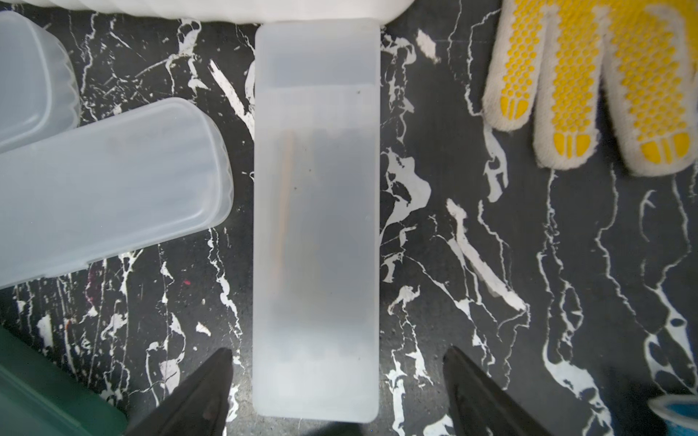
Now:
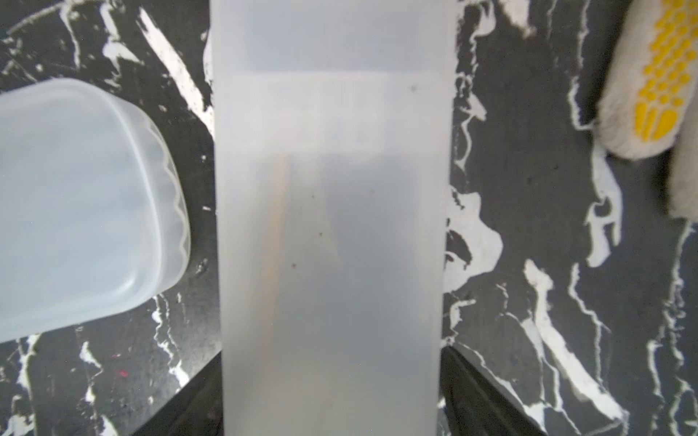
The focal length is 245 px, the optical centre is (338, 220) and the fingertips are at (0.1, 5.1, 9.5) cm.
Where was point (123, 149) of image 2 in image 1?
[203, 135]
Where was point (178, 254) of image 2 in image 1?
[227, 199]
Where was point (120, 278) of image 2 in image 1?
[194, 209]
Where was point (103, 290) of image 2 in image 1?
[183, 216]
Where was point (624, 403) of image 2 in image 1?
[525, 298]
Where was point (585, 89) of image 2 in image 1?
[474, 91]
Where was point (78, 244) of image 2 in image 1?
[170, 191]
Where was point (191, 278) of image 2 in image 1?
[232, 218]
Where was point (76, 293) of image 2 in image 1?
[166, 222]
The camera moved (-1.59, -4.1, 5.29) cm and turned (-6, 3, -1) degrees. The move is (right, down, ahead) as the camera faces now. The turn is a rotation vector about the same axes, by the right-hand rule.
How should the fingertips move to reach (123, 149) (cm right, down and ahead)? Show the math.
Match in image 1: (203, 135)
Lens distortion: small
Without the rotation = (203, 135) rotated by (6, -3, 1) degrees = (181, 99)
Parallax in x = 181 - 123 = 58 px
Pixels from centre = 181 - 338 = -157 px
Depth = (focal length × move right - pixels from centre × move ahead) / parallax = (245 × (-1.59) - (-157) × 5.29) / 58 = (-389.55 - (-830.53)) / 58 = 440.98 / 58 = 7.6 cm
Right of the camera = (x - centre x) × depth / focal length = (123 - 338) × 7.6 / 245 = -6.7 cm
Down from the camera = (y - centre y) × depth / focal length = (149 - 220) × 7.6 / 245 = -2.2 cm
From the fingertips = (right, down, depth) - fingertips = (-6.7, -2.2, 7.6) - (0.1, 5.1, 9.5) = (-6.8, -7.3, -1.9) cm
Would closing now pinch that exact spot? no
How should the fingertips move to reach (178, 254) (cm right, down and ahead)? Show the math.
Match in image 1: (227, 199)
Lens distortion: small
Without the rotation = (227, 199) rotated by (6, -3, 1) degrees = (210, 170)
Parallax in y = 170 - 254 = -84 px
Pixels from centre = 170 - 220 = -50 px
Depth = (focal length × move down - pixels from centre × move ahead) / parallax = (245 × (-4.1) - (-50) × 5.29) / (-84) = (-1004.5 - (-264.5)) / (-84) = -740 / (-84) = 8.8 cm
Right of the camera = (x - centre x) × depth / focal length = (178 - 338) × 8.8 / 245 = -5.7 cm
Down from the camera = (y - centre y) × depth / focal length = (254 - 220) × 8.8 / 245 = 1.2 cm
From the fingertips = (right, down, depth) - fingertips = (-5.7, 1.2, 8.8) - (0.1, 5.1, 9.5) = (-5.8, -3.9, -0.7) cm
Would closing now pinch that exact spot? no
